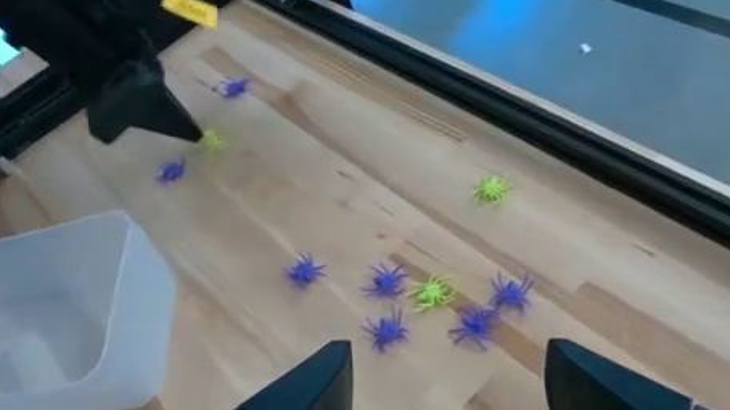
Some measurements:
If this photo were rotated 90 degrees counterclockwise, would the purple spider at 306,272 be below or above the bright green spider at 431,293?
below
If someone behind the camera can't find the bright green spider at 431,293, should I say check to the right or left of the purple spider at 306,272?
right
